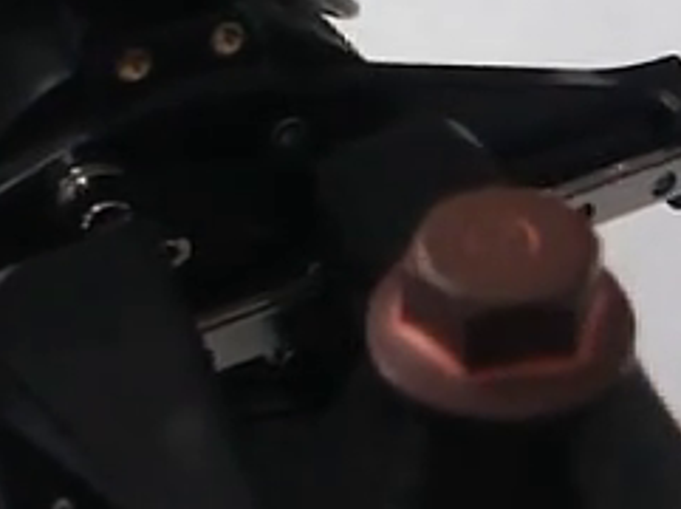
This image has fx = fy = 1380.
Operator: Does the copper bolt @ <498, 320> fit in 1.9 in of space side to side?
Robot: Yes.
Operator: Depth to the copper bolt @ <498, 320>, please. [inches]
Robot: 3.9 in.
